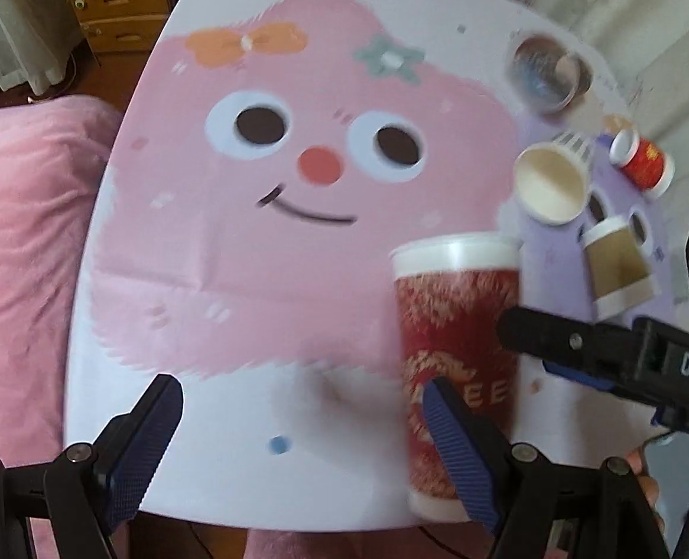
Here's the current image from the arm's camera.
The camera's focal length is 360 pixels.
distance camera the white table seen at (218, 268)
Answer in inches. Return JSON.
Answer:
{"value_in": 8.6}
Measure the straight-line distance from the white table seen at (218, 268) to the surface at (416, 137). Answer in inches. Return JSON.
Answer:
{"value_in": 7.3}
Depth estimate for the striped cream cup seen at (549, 180), please. Answer in inches. Return JSON.
Answer:
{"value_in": 10.7}
The surface at (175, 308) nearer to the lens than the surface at (18, 135)? Return JSON.
Answer:
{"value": true}
What's the camera's distance to the surface at (238, 379)? Answer in inches. Return JSON.
Answer:
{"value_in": 8.1}
Estimate the camera's range to the surface at (257, 289). Answer in inches. Return JSON.
Answer:
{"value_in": 8.7}
